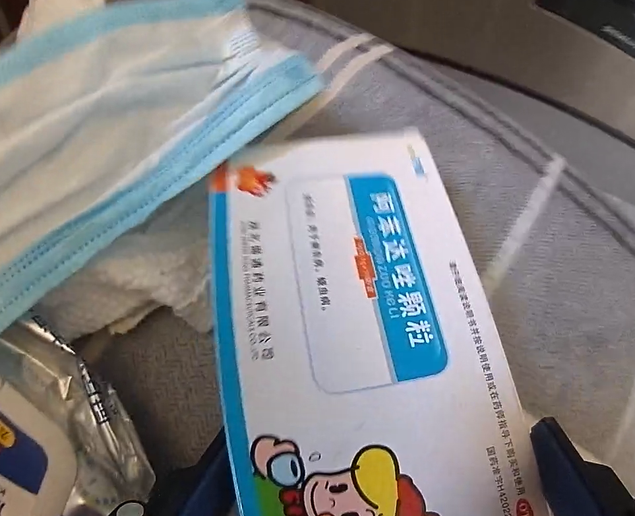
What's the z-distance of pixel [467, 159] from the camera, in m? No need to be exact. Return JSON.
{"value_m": 0.18}

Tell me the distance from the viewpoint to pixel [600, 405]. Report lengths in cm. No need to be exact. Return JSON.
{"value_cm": 14}

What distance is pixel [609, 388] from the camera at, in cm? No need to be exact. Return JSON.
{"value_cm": 14}

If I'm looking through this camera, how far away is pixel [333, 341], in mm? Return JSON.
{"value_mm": 106}

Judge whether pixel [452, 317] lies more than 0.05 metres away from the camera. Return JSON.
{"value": true}

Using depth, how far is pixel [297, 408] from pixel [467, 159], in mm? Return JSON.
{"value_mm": 145}

